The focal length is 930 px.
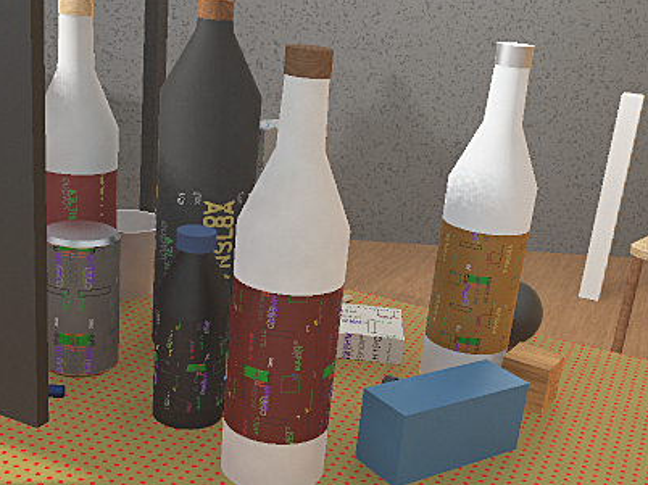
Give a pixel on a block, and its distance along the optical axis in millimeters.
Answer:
(439, 421), 668 millimeters

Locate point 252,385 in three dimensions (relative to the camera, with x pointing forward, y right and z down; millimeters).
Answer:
(619, -48, 97)

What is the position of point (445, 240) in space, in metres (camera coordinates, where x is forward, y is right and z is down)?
(0.804, 0.106, -0.001)

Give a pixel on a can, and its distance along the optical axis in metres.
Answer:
[83,297], 0.755 metres

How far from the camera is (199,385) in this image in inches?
27.72

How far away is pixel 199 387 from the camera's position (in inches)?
27.73

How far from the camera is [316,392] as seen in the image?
0.627m

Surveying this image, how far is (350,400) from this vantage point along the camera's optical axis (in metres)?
0.789

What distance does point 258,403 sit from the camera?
0.620 metres

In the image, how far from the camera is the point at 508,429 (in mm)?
721

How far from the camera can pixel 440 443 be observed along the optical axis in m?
0.677

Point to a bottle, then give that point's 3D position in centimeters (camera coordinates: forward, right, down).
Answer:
[484, 229], at (77.7, 13.4, -1.0)

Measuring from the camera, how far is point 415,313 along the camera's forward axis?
39.51 inches

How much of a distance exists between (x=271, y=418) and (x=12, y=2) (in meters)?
0.335

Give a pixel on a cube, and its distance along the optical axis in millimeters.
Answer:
(535, 373), 794 millimeters
